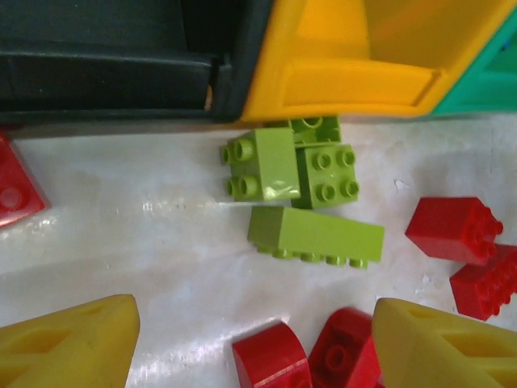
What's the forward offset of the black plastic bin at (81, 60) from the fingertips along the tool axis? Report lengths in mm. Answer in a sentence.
Ignoring sideways offset, the black plastic bin at (81, 60) is ahead of the fingertips along the approach axis by 32 millimeters.
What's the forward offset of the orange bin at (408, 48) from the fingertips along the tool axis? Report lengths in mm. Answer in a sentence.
Ignoring sideways offset, the orange bin at (408, 48) is ahead of the fingertips along the approach axis by 130 millimeters.
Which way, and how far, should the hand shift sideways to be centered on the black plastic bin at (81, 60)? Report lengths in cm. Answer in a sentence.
With respect to the gripper tips, the lateral displacement of the black plastic bin at (81, 60) is 5.2 centimeters to the left.
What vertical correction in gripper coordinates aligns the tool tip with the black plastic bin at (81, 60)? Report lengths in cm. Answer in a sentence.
The gripper's vertical error to the black plastic bin at (81, 60), expressed in its own frame, is 6.7 centimeters up.
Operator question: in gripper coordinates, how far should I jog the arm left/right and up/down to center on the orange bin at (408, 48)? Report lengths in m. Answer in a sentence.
The sideways and vertical offset from the gripper's axis to the orange bin at (408, 48) is 0.087 meters to the right and 0.069 meters up.
